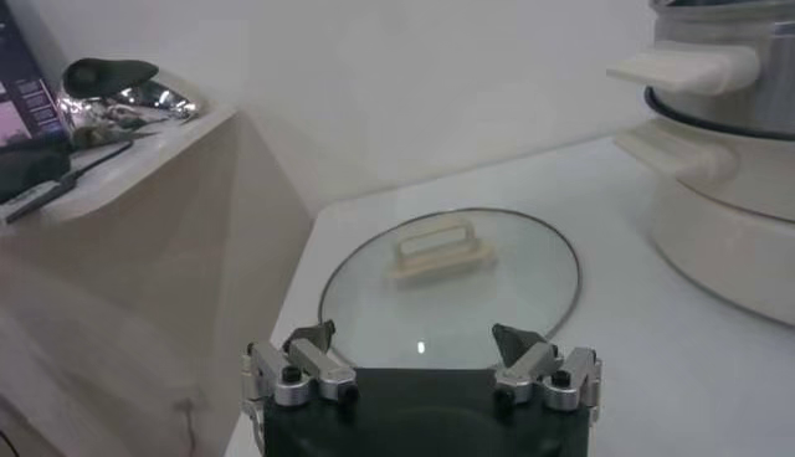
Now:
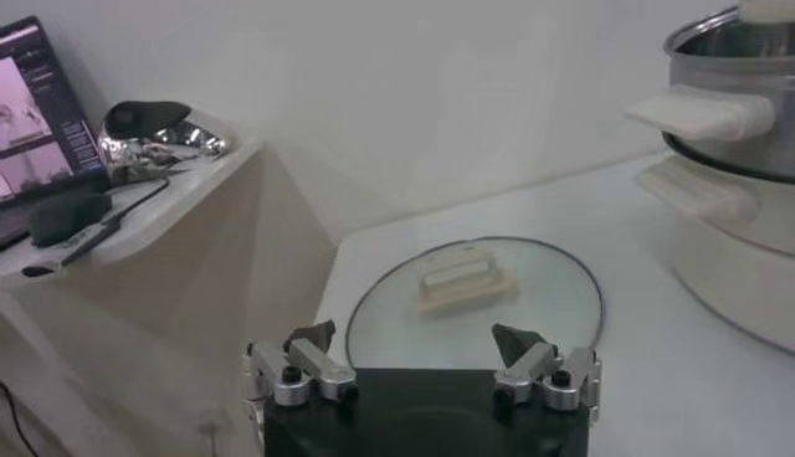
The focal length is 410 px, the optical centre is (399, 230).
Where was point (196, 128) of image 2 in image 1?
[165, 90]
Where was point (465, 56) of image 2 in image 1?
[447, 21]
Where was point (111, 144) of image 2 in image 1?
[71, 105]
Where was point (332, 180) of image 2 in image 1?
[309, 149]
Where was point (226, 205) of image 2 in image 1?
[198, 174]
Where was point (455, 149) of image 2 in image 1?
[436, 119]
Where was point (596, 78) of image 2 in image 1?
[580, 48]
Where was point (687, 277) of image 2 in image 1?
[664, 245]
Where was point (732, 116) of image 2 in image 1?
[716, 67]
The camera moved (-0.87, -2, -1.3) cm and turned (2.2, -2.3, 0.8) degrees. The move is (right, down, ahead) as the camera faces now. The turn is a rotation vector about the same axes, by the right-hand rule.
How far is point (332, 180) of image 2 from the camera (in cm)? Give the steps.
Same point in image 1: (309, 149)
Lens distortion: small
Corrected for the turn = (309, 149) rotated by (-2.2, 2.3, -0.8) degrees = (326, 167)
Shift in y = 167 - 180 = -13 px
Pixels from centre = 167 - 230 = -63 px
Depth = (focal length * move down - pixels from centre * move ahead) / shift = (410 * (-2) - (-63) * (-1.3)) / (-13) = (-820 - 81.9) / (-13) = -901.9 / (-13) = 69.4 cm
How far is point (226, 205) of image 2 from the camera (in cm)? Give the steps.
Same point in image 1: (198, 174)
Lens distortion: small
Corrected for the turn = (198, 174) rotated by (-2.2, 2.3, -0.8) degrees = (218, 193)
Shift in y = 193 - 205 = -12 px
Pixels from centre = 193 - 230 = -37 px
Depth = (focal length * move down - pixels from centre * move ahead) / shift = (410 * (-2) - (-37) * (-1.3)) / (-12) = (-820 - 48.1) / (-12) = -868.1 / (-12) = 72.3 cm
